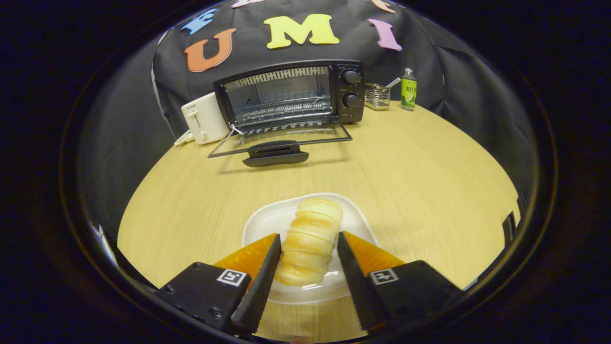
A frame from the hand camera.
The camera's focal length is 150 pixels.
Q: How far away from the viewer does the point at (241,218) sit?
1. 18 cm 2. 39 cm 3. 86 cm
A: 1.
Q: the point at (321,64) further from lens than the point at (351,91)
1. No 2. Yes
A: 1.
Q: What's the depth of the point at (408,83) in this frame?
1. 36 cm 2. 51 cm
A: 1.
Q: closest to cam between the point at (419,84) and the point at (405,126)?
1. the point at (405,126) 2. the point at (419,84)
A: 1.
